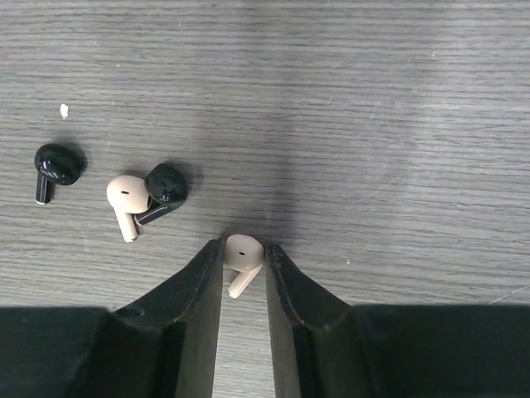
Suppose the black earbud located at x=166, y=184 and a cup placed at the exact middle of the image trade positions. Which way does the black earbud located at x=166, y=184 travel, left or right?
right
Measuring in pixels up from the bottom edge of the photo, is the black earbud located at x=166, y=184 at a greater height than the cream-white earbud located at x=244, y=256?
yes
